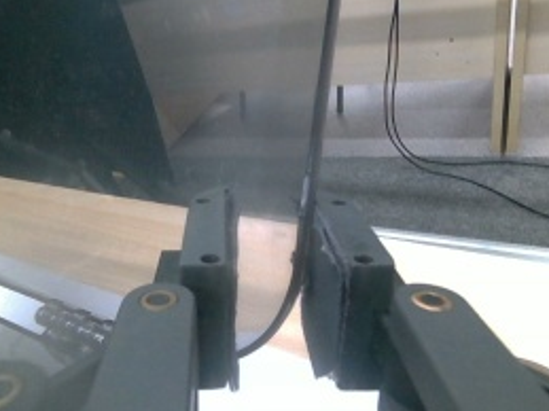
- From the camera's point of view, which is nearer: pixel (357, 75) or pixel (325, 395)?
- Pixel (325, 395).
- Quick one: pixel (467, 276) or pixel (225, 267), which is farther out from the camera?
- Pixel (467, 276).
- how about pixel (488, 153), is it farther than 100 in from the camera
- No.
